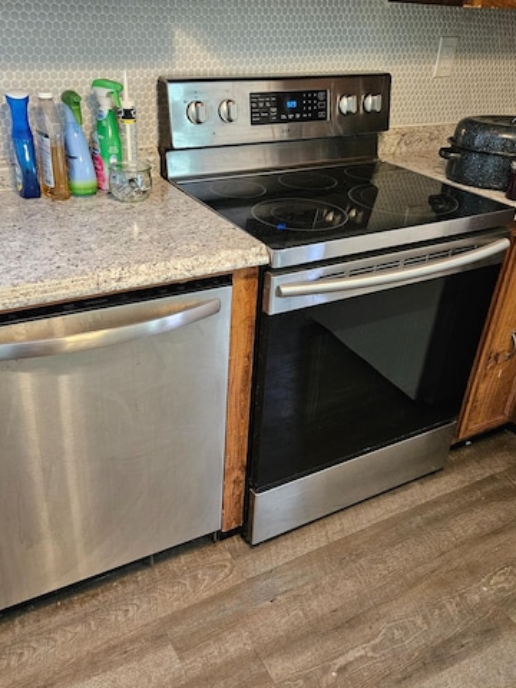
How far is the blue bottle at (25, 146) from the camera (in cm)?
142.4
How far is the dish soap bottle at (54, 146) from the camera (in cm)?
143.6
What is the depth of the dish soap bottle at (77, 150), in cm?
144.7
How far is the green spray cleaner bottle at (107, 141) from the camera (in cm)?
147.9
